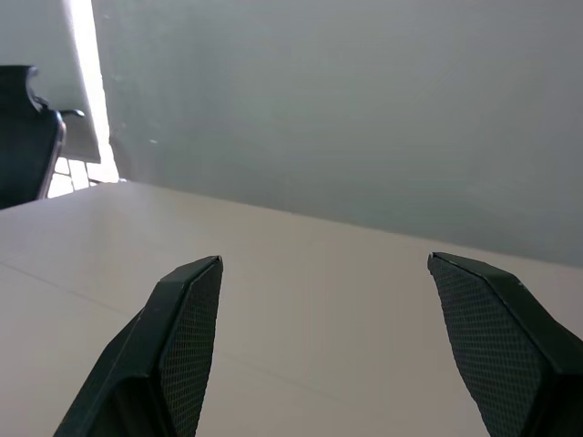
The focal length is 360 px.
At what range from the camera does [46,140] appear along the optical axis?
3.256ft

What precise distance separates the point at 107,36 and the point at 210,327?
1027mm

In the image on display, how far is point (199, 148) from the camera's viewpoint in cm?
87.3

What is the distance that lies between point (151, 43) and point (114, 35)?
0.390ft

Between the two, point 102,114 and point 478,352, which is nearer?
point 478,352

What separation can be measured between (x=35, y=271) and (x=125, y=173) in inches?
22.60

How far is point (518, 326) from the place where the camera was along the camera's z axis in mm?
67

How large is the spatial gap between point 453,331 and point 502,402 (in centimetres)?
2.2

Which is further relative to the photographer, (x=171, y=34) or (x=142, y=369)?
(x=171, y=34)

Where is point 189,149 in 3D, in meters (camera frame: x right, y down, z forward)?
(-0.238, -0.174, 0.885)

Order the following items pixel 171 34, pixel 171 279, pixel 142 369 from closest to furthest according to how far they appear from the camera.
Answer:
pixel 142 369
pixel 171 279
pixel 171 34

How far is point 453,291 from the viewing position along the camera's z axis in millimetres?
91

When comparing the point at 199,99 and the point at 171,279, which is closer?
the point at 171,279

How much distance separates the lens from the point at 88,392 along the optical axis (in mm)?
58

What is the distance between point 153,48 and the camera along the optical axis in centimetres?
84.2

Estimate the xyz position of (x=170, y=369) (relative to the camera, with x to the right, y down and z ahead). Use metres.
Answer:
(-0.021, 0.027, 0.064)

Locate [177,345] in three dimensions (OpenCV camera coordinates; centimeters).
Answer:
(-2.1, 2.4, 6.7)

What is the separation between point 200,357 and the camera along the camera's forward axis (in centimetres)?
8.0

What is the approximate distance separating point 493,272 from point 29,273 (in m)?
0.551

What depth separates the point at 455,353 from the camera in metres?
0.089

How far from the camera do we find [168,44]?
0.822m

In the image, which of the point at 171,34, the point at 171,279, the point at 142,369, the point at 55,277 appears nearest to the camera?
the point at 142,369
